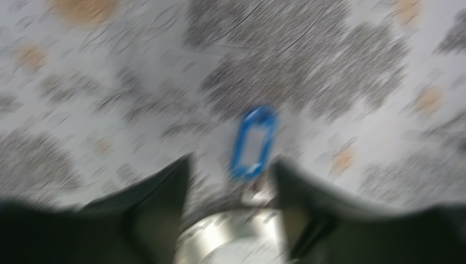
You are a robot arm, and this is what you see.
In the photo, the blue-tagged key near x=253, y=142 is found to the right of the gripper.
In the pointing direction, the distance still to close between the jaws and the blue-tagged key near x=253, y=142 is 14 mm.
